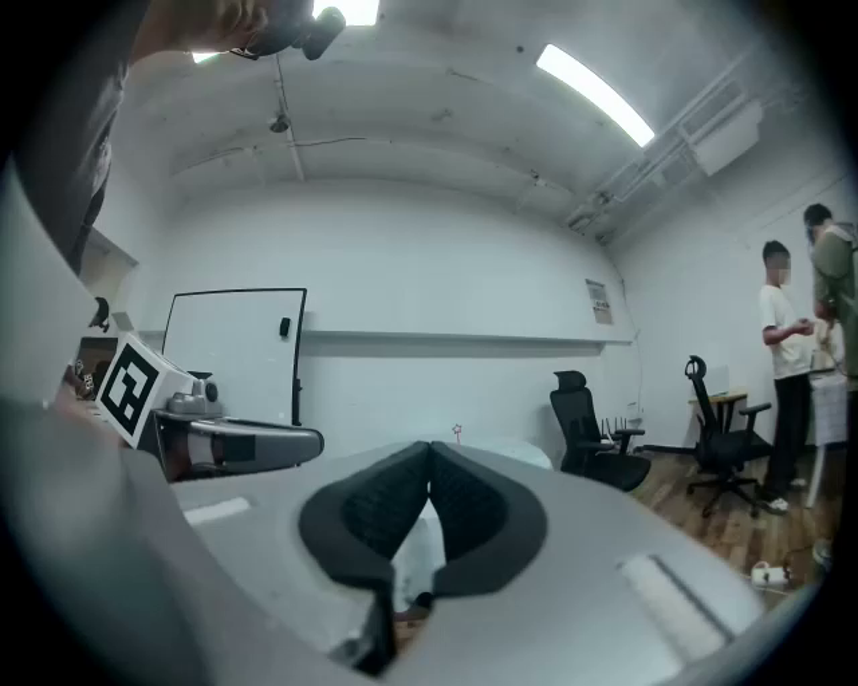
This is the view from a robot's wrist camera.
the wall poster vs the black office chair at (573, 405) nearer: The black office chair
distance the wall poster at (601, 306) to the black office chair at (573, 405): 147 centimetres
